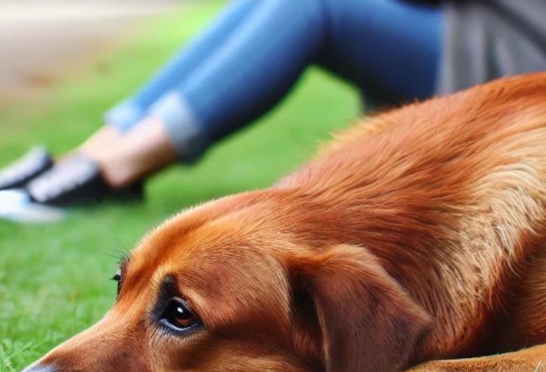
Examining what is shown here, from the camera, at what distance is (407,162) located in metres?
2.57

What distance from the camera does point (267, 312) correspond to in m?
2.25

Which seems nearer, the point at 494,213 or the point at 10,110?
the point at 494,213

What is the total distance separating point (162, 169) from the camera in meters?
4.59

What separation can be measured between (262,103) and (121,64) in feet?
28.2

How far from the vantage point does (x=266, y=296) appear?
2.25m

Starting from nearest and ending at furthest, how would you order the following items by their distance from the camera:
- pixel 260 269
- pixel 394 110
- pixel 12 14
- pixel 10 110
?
pixel 260 269
pixel 394 110
pixel 10 110
pixel 12 14

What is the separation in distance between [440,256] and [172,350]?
63cm

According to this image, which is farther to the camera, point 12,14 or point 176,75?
point 12,14

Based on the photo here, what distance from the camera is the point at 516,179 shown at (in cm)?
248

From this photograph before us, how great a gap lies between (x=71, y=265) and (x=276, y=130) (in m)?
3.74

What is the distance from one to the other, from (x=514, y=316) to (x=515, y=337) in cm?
5

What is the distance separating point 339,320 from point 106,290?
1577 mm

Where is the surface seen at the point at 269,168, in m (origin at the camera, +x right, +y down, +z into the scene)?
(-0.02, -0.10, 6.00)

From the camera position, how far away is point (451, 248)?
2410mm

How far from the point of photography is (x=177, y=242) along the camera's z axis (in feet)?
7.79

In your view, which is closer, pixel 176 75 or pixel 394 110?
pixel 394 110

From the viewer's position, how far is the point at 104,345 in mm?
2303

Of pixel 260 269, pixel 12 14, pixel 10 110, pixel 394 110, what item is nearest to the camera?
pixel 260 269

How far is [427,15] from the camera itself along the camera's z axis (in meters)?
4.42

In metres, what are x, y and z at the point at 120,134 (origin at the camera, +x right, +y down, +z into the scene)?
(-0.66, -0.23, 4.68)

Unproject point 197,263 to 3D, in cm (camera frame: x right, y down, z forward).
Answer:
(-16, 16, 229)
